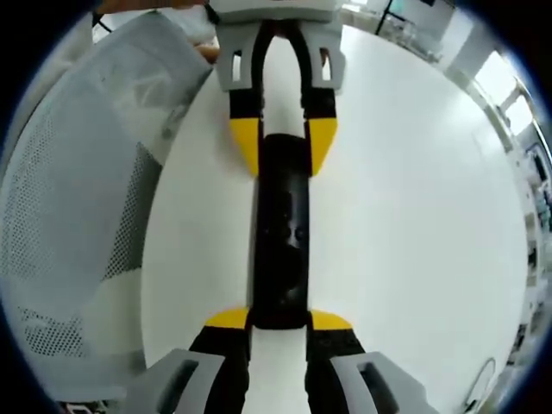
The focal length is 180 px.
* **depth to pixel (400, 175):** 15.3 cm
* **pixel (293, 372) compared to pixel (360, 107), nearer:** pixel (293, 372)
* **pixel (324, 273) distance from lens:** 13.0 cm
